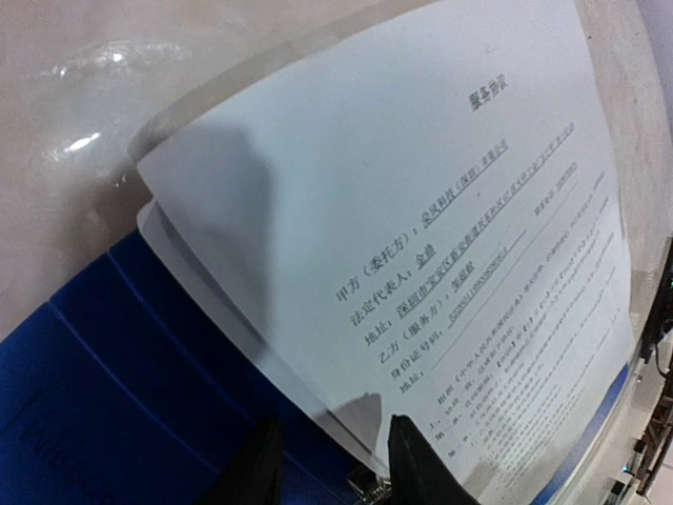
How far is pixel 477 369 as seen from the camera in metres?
0.127

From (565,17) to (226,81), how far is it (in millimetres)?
210

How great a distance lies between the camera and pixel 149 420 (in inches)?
2.91

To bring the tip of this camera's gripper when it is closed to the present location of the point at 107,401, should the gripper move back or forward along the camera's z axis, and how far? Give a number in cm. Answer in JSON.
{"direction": "back", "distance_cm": 2.5}

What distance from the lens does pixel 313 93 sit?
8.5 cm

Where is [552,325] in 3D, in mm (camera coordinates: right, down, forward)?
(111, 40, 156)

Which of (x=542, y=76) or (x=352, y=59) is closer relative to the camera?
(x=352, y=59)

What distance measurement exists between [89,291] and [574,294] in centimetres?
21.0

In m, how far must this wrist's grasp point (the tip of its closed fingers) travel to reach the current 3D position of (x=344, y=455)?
0.019

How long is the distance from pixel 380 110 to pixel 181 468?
11.4cm

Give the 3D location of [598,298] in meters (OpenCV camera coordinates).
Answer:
(0.171, 0.033, 0.187)

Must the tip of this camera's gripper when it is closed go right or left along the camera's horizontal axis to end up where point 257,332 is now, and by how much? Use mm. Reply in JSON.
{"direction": "left", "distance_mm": 19}

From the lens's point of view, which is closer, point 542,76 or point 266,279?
point 266,279

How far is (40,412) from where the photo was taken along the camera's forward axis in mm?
61

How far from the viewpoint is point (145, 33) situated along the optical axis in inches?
2.66

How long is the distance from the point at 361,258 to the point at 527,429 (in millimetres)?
156

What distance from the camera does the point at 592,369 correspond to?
0.668 feet

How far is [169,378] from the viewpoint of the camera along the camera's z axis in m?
0.075

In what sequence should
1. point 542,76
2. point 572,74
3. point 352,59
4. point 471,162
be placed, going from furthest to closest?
point 572,74 > point 542,76 > point 471,162 > point 352,59

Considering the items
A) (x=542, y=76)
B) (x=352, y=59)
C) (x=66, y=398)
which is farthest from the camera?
(x=542, y=76)

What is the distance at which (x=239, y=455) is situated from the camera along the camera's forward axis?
70 mm

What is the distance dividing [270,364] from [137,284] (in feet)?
0.126

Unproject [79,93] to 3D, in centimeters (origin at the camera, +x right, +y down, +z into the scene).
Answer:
(-5.8, -3.5, 6.3)

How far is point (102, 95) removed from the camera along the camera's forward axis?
2.57 inches

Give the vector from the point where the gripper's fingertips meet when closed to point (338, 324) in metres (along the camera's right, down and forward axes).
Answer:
(0.001, -0.032, 0.002)

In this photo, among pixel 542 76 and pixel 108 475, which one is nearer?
pixel 108 475

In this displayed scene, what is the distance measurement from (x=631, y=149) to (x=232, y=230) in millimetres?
318
